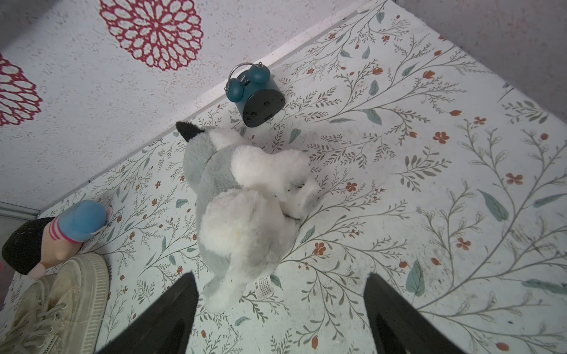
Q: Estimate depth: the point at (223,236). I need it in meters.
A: 0.187 m
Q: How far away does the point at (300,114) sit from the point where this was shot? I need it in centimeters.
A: 36.9 cm
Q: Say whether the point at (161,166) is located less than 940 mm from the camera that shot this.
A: yes
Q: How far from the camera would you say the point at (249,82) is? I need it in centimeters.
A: 33.2 cm
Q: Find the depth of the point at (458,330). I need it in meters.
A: 0.185 m
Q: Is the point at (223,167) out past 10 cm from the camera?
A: yes
